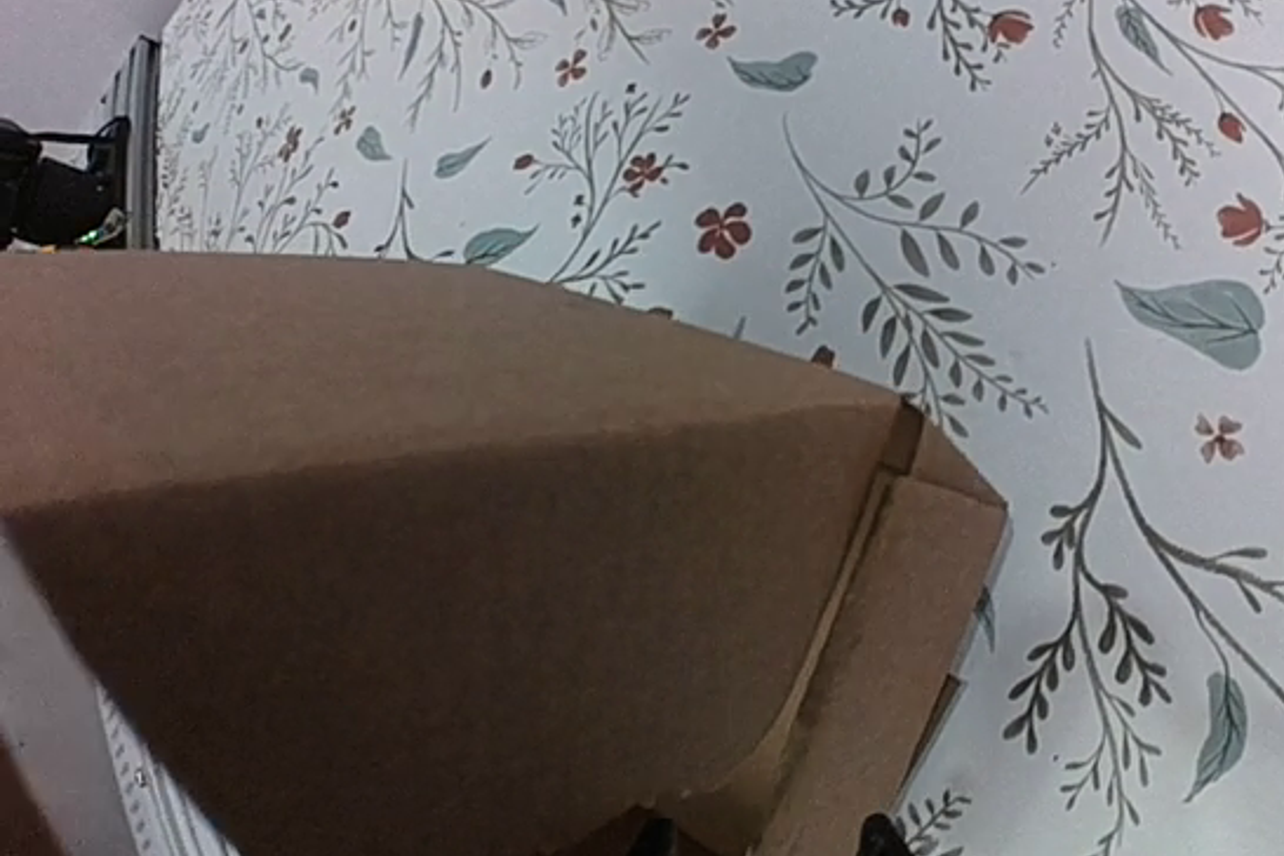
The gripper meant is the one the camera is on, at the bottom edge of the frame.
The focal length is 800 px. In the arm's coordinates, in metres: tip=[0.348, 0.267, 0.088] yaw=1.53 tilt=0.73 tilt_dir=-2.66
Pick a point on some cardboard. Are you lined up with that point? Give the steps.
Cardboard: at (457, 570)
Going straight down, the gripper lands at: (917, 735)
Offset right in the image ≈ 0.000 m
Offset up in the image ≈ 0.036 m
Image right, in the arm's axes = (cos(yaw), sin(yaw)) = (cos(1.53), sin(1.53)) = (0.041, 0.999)
Image up, in the arm's axes = (-sin(yaw), cos(yaw)) = (-0.999, 0.041)
Move = offset right × image right + offset up × image up = 0.000 × (0.041, 0.999) + 0.036 × (-0.999, 0.041) = (-0.036, 0.001) m
Goal = tip + move = (0.348, 0.267) + (-0.036, 0.001) = (0.312, 0.268) m
Distance to move = √((-0.036)² + 0.001²) = 0.036 m
Lined up (within 0.02 m)? 0.036 ≥ 0.02, so no
